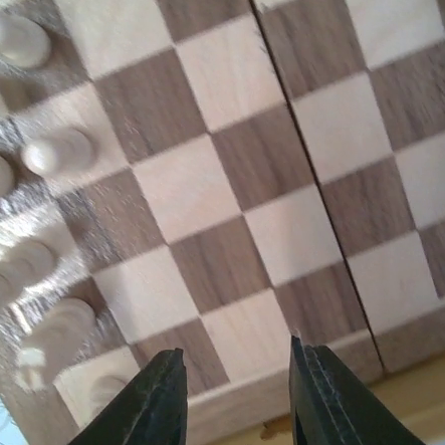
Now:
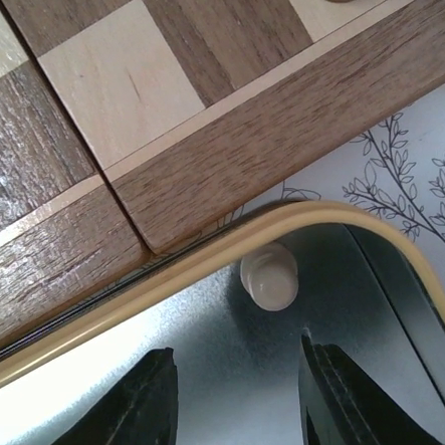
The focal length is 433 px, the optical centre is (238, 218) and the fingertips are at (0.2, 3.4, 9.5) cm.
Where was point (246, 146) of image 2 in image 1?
out of view
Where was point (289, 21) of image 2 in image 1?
out of view
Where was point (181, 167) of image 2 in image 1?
[416, 330]
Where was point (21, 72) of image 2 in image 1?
[337, 266]
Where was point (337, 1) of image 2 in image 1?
out of view
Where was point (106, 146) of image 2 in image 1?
[376, 314]
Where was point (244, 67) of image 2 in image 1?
out of view
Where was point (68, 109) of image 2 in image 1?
[359, 291]
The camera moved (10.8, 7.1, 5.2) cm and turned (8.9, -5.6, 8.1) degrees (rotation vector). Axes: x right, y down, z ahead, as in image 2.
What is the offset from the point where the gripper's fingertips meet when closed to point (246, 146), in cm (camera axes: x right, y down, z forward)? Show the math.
In image 1: out of view, so can't triangulate
Estimated depth ≈ 10.3 cm
Right of the camera = (x - centre x) * depth / focal length = (246 - 238) * 10.3 / 433 = 0.2 cm
Down from the camera = (y - centre y) * depth / focal length = (146 - 218) * 10.3 / 433 = -1.7 cm
Offset = (right, down, depth) - fingertips = (0.2, -1.7, 10.3) - (0.2, 3.4, 9.5) = (0.0, -5.1, 0.8) cm
Would closing now pinch that exact spot? no
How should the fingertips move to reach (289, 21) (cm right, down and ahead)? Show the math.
In image 1: out of view, so can't triangulate
Estimated depth ≈ 10.1 cm
Right of the camera = (x - centre x) * depth / focal length = (289 - 238) * 10.1 / 433 = 1.2 cm
Down from the camera = (y - centre y) * depth / focal length = (21 - 218) * 10.1 / 433 = -4.6 cm
Offset = (right, down, depth) - fingertips = (1.2, -4.6, 10.1) - (0.2, 3.4, 9.5) = (1.0, -8.0, 0.6) cm
Would closing now pinch that exact spot? no
